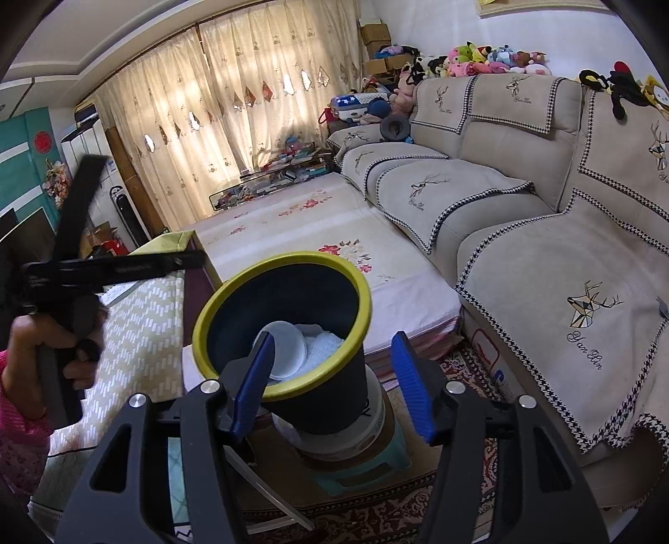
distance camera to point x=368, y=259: 112.6 cm
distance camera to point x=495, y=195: 76.1 cm
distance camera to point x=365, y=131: 177.6 cm
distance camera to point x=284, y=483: 62.2 cm
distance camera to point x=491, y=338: 66.3 cm
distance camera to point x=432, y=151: 143.5 cm
